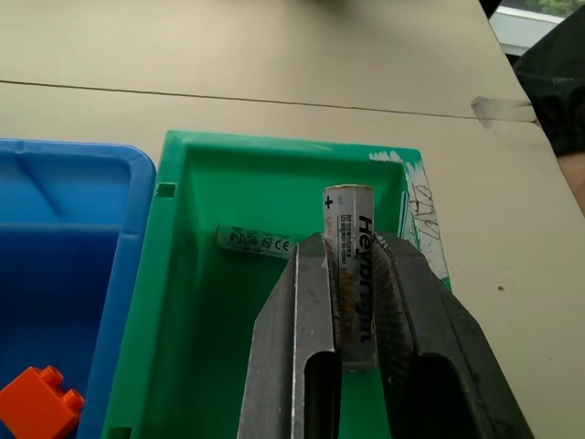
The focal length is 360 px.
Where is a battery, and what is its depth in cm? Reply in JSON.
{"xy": [348, 203], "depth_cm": 9.6}
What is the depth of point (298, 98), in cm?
30.0
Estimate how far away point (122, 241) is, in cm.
14.7
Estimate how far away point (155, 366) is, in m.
0.12
